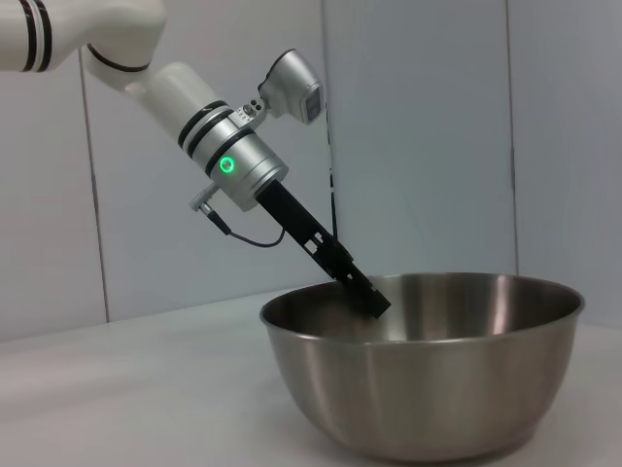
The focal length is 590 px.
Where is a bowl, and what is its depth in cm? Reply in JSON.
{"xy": [428, 390], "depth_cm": 31.8}
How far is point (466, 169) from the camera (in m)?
0.78
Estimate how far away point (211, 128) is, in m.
0.48
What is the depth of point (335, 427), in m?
0.36
